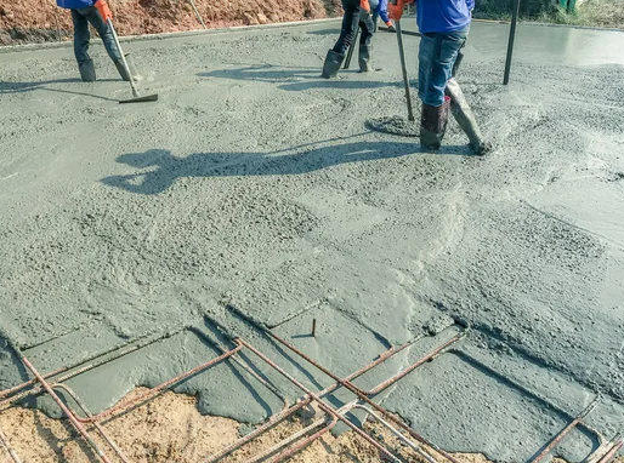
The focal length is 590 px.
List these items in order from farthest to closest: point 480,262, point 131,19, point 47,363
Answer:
point 131,19
point 480,262
point 47,363

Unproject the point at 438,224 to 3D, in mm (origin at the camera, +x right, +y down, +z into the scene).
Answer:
(794, -41, 3685)

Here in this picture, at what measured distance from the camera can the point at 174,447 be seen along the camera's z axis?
2162 millimetres

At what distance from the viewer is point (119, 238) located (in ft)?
11.6

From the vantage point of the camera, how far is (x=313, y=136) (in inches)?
201

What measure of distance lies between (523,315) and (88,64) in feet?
18.1

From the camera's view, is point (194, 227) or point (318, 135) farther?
point (318, 135)

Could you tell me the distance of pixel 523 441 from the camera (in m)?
2.21

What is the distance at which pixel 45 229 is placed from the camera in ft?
11.9

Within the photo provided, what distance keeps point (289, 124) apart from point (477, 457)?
12.5 feet

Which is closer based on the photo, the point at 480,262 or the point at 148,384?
the point at 148,384

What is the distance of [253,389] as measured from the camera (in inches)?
96.3

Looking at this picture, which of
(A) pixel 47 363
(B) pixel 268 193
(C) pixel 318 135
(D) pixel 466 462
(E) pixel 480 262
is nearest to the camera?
(D) pixel 466 462

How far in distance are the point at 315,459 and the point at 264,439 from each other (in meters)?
0.22

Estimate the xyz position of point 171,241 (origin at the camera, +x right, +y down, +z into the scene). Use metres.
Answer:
(-0.84, 0.06, 3.51)

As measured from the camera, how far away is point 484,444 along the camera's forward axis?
219 centimetres

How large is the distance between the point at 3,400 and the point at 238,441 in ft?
3.32

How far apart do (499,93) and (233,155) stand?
3.10 m

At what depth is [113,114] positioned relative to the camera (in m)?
5.56

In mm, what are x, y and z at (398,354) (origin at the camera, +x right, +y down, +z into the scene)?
(389, 553, 2631)

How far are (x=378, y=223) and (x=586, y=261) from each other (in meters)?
1.21

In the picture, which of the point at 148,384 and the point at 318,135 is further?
the point at 318,135

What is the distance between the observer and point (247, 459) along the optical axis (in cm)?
210
